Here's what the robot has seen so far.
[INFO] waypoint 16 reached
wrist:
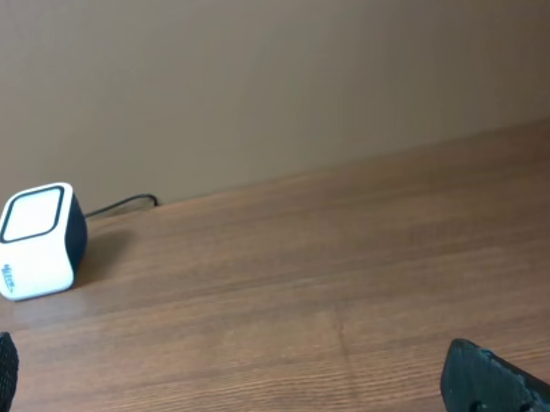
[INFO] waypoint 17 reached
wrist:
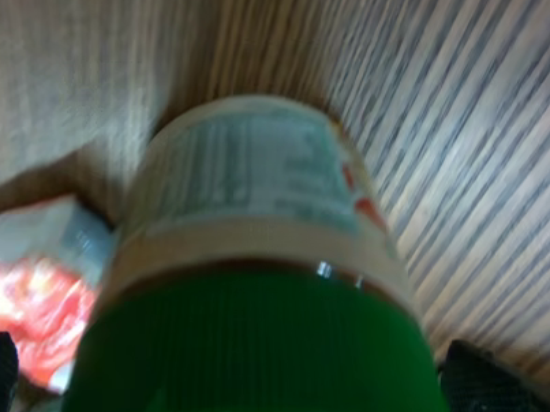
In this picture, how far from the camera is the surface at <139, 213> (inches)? 3.4 inches
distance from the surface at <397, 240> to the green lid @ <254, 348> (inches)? 4.1 inches
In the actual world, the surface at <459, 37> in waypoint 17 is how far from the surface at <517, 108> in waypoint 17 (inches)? 1.1 inches
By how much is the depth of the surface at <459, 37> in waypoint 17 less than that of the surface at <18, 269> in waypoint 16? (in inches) 13.7 inches
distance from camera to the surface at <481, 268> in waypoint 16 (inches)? 15.7 inches
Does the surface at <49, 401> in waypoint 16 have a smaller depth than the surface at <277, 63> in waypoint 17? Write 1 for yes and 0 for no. 0
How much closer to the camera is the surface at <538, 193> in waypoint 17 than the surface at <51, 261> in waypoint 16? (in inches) 12.5 inches
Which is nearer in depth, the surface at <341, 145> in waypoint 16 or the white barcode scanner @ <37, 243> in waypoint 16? The white barcode scanner @ <37, 243> in waypoint 16
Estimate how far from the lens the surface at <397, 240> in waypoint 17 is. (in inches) 6.0 inches
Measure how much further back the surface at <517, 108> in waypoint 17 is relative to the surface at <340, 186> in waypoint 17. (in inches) 1.3 inches
